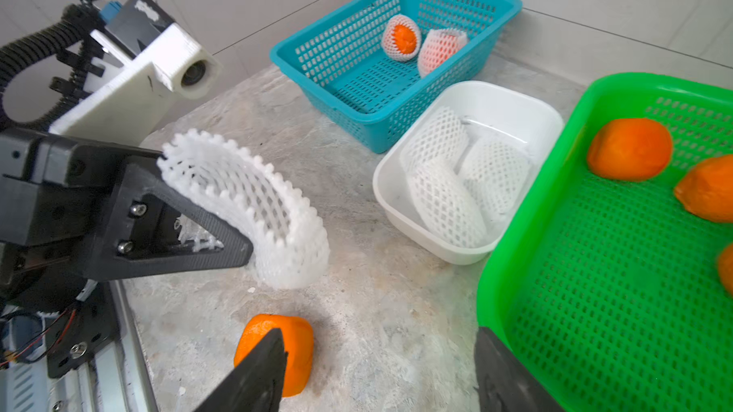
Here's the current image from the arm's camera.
Sideways move to line up with the green basket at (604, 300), please. I need it in cm.
23.7 cm to the right
Tell me the along-axis distance from the gripper's tips to the green basket. I need it in cm.
14.3 cm
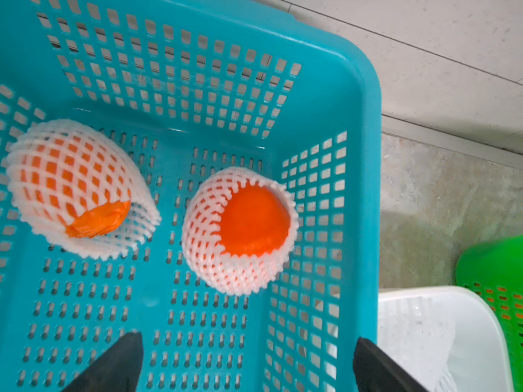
Sideways move to line up with the orange at (255, 222), please. I need it in cm.
0.2 cm to the right
Tell me the along-axis distance from the gripper's tips to the green basket at (505, 270). I need it in cm.
10.9 cm
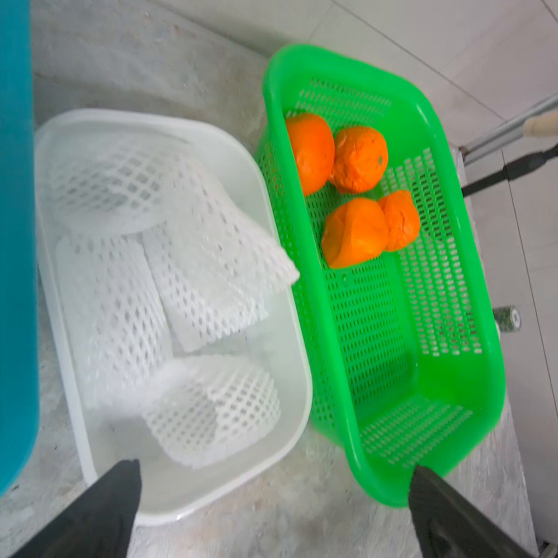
Sideways move to line up with the orange at (308, 129), please. I need it in cm.
2.7 cm to the right
Tell me the along-axis distance from the gripper's tips to the green basket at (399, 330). I need it in cm.
28.9 cm
